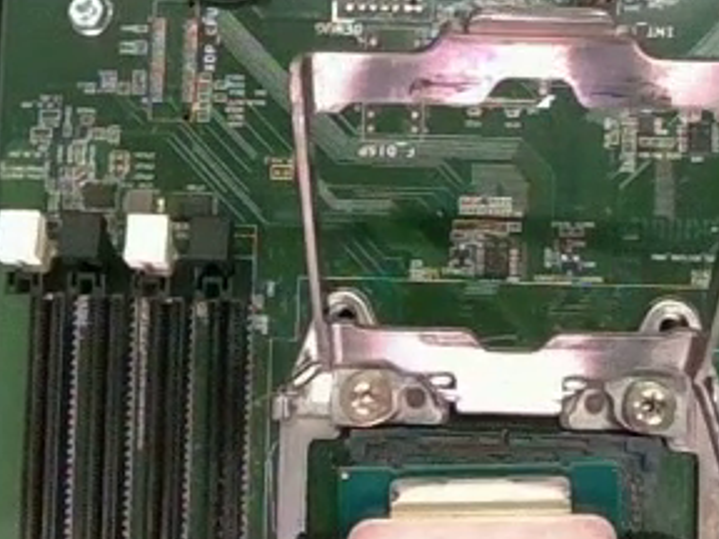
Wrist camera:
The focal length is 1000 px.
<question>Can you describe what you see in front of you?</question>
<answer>I see a green circuit board with long dark memory slots on the left and a processor socket with a shiny hinged metal frame on the right.</answer>
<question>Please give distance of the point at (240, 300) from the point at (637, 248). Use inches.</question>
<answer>The distance is about 2.7 in.</answer>
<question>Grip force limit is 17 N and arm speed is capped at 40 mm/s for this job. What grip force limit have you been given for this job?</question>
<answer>17 N</answer>
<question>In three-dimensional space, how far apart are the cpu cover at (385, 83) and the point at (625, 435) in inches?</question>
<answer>Best guess: 2.8 in.</answer>
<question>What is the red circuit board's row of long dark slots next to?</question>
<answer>The board is green; they're beside the metal socket frame.</answer>
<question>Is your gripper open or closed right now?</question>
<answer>I can't tell, because no gripper fingers are clearly in view.</answer>
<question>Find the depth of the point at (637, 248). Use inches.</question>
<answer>The camera is 6.6 in from the point at (637, 248).</answer>
